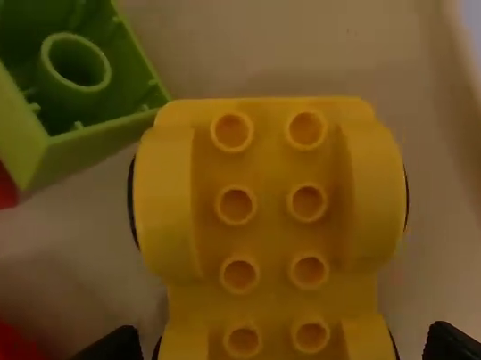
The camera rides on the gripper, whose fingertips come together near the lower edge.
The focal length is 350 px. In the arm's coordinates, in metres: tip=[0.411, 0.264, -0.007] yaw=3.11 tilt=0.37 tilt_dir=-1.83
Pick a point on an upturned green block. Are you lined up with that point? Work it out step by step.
Upturned green block: pixel (88, 151)
Where the gripper would land: (284, 343)
Gap right in the image ≈ -0.048 m
Gap up in the image ≈ 0.052 m
Image right, in the arm's axes = (cos(yaw), sin(yaw)) = (cos(3.11), sin(3.11)) = (-1.000, 0.032)
Image up, in the arm's axes = (-sin(yaw), cos(yaw)) = (-0.032, -1.000)
Move = gap right · image right + gap up · image up = -0.048 · (-1.000, 0.032) + 0.052 · (-0.032, -1.000) = (0.046, -0.054) m
Goal = tip + move = (0.411, 0.264) + (0.046, -0.054) = (0.457, 0.210) m
Length of the move = √(0.046² + (-0.054)²) = 0.071 m
Lined up (within 0.02 m)? 0.071 ≥ 0.02, so no
